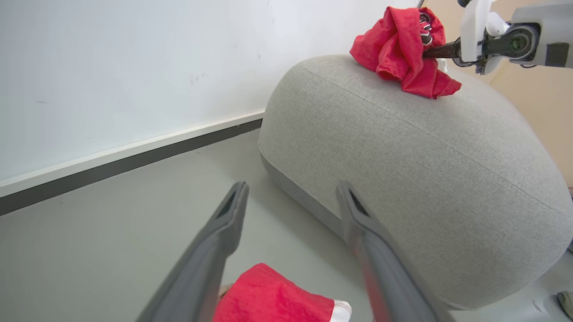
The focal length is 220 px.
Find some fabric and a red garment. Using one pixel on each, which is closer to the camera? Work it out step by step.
Fabric: pixel (444, 161), depth: about 31.2 cm
Red garment: pixel (386, 50), depth: about 35.0 cm
Depths: 31.2 < 35.0
Answer: fabric
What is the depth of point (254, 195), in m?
0.564
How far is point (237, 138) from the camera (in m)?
0.730
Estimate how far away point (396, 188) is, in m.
0.347
